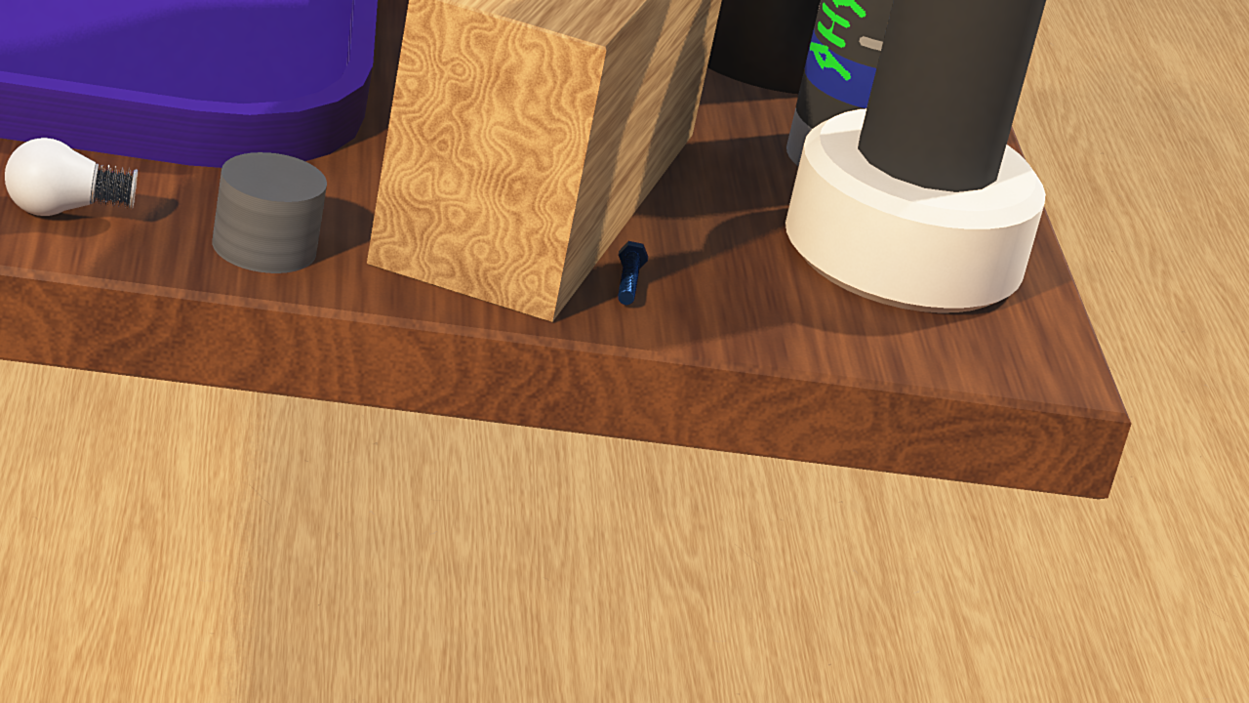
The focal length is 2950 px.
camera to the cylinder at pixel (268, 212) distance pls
82.5 cm

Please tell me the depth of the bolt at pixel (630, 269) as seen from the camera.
86.4 cm

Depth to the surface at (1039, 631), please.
210.8 cm

